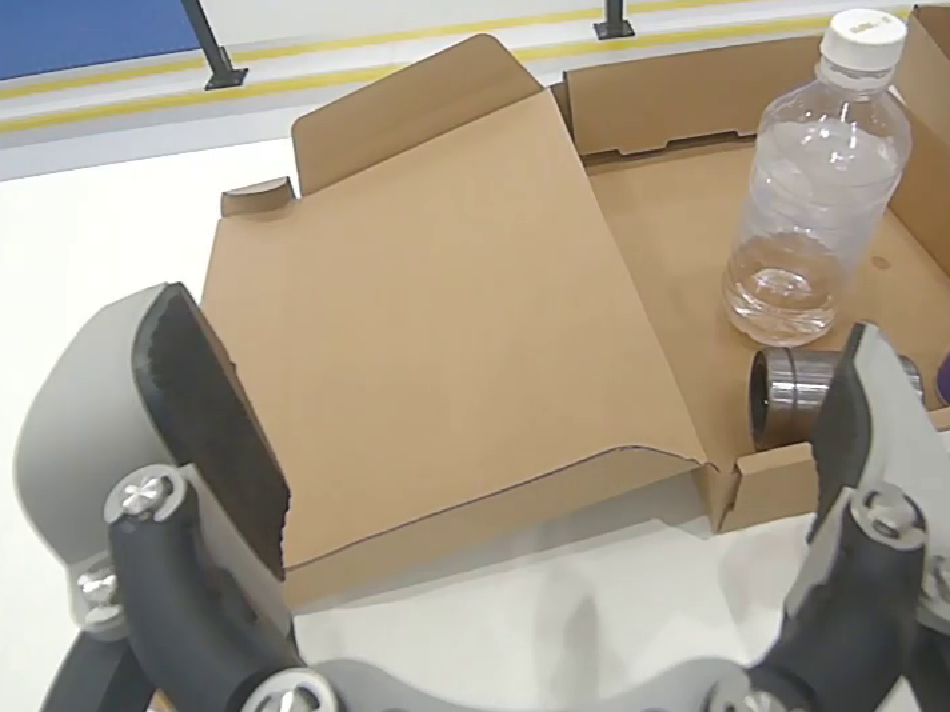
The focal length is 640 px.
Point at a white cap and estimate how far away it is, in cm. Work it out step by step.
Location: (865, 43)
Edge pixels: (827, 31), (900, 49)
Size in pixels = sqrt((900 - 827)^2 + (49 - 31)^2) = 75 px
Actual size ≈ 2.9 cm
Depth = focal length * actual size / size in pixels = 640 * 2.9 / 75 = 24.7 cm
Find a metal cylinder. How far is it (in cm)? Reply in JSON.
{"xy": [787, 380], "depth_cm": 29.8}
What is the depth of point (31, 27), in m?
2.142
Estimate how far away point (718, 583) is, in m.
0.289
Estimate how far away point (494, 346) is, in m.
0.326
